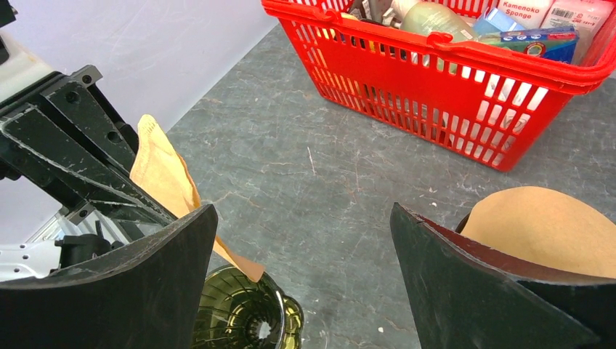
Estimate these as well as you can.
**how far away is the dripper at column 240, row 313 from the camera in this shot**
~34 centimetres

**Depth reading at the spot at column 460, row 33?**
~51 centimetres

**Tell me how far into the scene the spot at column 33, row 77 sits, measured from the camera.**
~19 centimetres

**Measured from the camera, is the spot at column 224, row 34 farther than the filter at column 163, row 174? (Y/N)**
Y

**Tell me the distance from the viewpoint to the spot at column 319, row 69.**
~57 centimetres

**Compare the spot at column 234, row 105 with the spot at column 558, row 225: which one is closer to the camera?**
The spot at column 558, row 225

**What's the camera depth reading for the spot at column 563, row 99?**
~31 centimetres

**Say how far the filter at column 163, row 174 is from the dripper at column 240, row 313.**
~24 centimetres

